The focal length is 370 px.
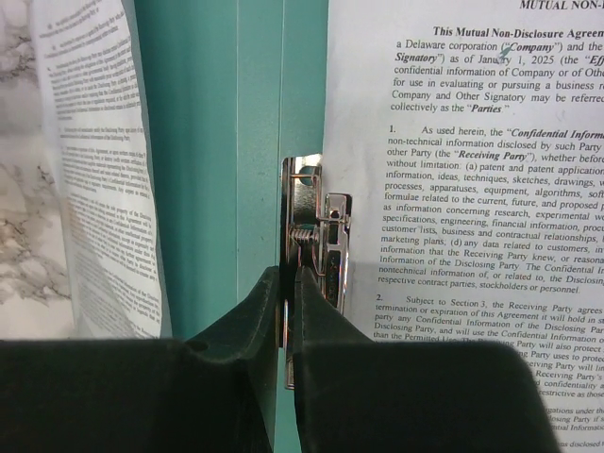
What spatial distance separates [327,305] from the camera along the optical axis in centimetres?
10.3

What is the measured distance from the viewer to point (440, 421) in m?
0.029

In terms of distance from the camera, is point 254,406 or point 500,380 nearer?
point 500,380

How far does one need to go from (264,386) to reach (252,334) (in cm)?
1.4

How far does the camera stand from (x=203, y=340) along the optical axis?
79mm

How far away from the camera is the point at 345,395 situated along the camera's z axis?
0.031m

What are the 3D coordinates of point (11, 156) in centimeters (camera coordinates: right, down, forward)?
(-28.8, -7.1, 35.9)

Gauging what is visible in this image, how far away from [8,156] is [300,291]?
1.281 feet

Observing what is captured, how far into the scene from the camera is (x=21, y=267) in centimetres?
39.7

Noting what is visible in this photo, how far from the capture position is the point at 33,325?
413mm

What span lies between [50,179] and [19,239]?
9.4 centimetres

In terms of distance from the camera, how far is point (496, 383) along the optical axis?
0.031m

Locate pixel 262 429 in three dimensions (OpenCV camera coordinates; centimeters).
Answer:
(-0.9, 4.5, 8.3)

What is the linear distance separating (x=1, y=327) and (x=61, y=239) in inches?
7.54

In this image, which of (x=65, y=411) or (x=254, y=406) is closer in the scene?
(x=65, y=411)

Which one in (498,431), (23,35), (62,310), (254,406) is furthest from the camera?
(62,310)

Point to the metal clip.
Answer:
(316, 226)

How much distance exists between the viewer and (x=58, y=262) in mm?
369
